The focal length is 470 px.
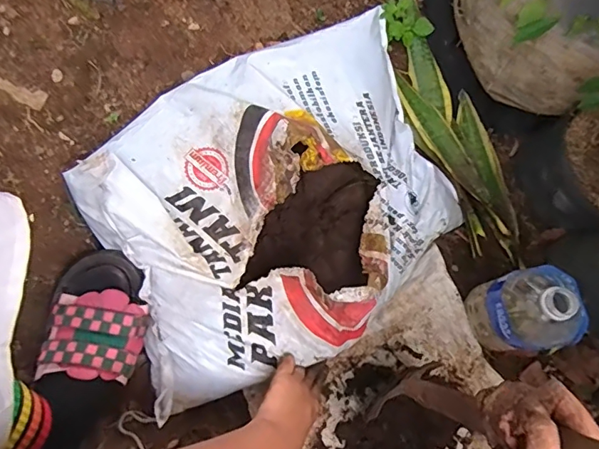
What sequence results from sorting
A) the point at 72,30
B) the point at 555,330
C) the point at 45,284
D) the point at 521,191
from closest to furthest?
the point at 555,330 < the point at 72,30 < the point at 45,284 < the point at 521,191

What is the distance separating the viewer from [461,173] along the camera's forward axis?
2.286 ft

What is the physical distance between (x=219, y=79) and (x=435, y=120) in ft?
1.053

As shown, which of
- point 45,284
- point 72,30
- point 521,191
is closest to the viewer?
point 72,30

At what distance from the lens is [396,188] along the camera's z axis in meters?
0.639

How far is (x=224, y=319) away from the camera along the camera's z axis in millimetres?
576

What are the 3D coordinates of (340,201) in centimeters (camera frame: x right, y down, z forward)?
(5.3, -3.2, 61.7)

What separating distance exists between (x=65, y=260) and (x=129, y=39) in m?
0.293

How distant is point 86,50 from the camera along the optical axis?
22.00 inches

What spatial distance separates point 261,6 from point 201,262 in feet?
1.138

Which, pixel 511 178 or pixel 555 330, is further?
pixel 511 178

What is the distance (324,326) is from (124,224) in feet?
0.867

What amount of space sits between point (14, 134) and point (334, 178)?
40.4 centimetres

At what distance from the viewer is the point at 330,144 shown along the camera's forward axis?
0.568 m

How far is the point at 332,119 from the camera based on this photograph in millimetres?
619

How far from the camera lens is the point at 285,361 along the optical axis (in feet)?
1.877

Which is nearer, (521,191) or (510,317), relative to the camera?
(510,317)

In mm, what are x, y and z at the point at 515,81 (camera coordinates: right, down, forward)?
(288, -192, 619)

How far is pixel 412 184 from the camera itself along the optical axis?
0.645 meters

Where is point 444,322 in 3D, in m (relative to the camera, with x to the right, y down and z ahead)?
(0.195, 0.130, 0.655)

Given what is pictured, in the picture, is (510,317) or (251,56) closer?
(510,317)

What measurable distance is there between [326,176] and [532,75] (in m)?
0.295

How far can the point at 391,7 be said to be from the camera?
0.637 metres
